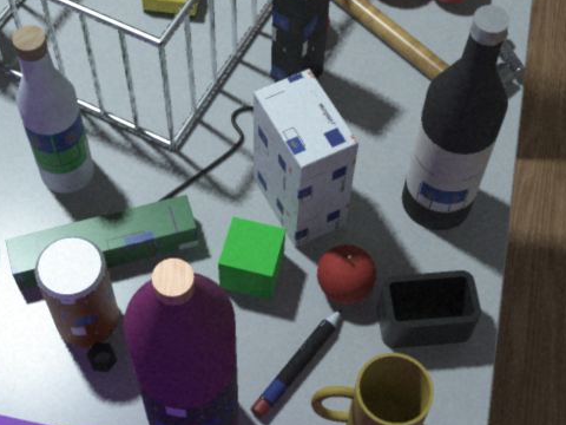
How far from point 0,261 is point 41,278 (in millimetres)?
163

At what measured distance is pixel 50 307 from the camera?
38.47 inches

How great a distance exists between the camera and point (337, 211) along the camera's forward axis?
1086 mm

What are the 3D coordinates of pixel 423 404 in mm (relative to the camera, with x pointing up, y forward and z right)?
(-173, 946, 127)

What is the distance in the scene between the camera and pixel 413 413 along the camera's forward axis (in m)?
0.998

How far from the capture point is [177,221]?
1.076 m

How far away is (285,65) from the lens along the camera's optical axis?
117.2 centimetres

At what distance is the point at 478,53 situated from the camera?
2.953 ft

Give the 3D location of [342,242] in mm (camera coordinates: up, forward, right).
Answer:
(-32, 1112, 63)

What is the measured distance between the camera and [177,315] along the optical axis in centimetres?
75.8

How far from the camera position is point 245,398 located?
1.023 metres

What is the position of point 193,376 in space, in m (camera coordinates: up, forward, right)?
(-0.126, 0.796, -0.069)

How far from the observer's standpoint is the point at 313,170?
0.984 meters
